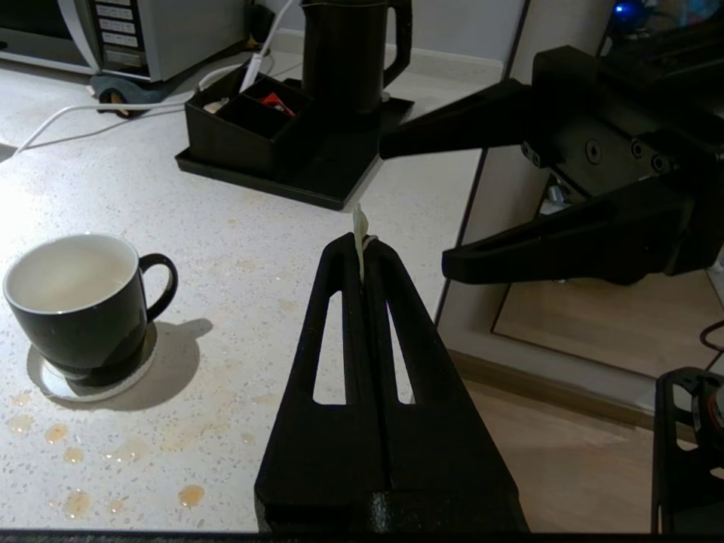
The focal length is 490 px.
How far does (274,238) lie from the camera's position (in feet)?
1.789

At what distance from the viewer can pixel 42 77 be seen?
83.7 centimetres

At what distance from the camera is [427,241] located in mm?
568

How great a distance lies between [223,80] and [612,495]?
4.100ft

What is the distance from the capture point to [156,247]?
509mm

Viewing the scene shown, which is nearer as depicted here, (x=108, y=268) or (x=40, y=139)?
(x=108, y=268)

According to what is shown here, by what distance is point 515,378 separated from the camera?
1391 mm

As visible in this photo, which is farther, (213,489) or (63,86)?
(63,86)

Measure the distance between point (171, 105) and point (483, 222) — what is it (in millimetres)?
726

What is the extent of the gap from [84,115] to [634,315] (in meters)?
1.749

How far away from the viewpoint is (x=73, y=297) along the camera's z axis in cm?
34.5

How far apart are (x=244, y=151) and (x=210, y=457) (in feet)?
1.249

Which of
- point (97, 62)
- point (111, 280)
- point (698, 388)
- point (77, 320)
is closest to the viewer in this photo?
point (77, 320)

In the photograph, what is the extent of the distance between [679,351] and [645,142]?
175.7 cm

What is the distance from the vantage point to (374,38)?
0.698m

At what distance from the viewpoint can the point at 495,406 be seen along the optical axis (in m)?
1.363

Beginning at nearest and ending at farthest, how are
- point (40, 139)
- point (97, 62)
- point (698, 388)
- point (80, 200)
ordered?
1. point (698, 388)
2. point (80, 200)
3. point (40, 139)
4. point (97, 62)

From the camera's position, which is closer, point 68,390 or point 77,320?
point 77,320

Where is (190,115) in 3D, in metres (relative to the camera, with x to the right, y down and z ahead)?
(-0.209, -0.190, 0.582)

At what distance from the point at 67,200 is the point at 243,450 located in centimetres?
40.6

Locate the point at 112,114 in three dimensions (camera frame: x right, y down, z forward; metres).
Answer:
(-0.398, -0.251, 0.749)

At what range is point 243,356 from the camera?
0.414 m

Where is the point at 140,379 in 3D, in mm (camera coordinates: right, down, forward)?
(-181, 89, 383)
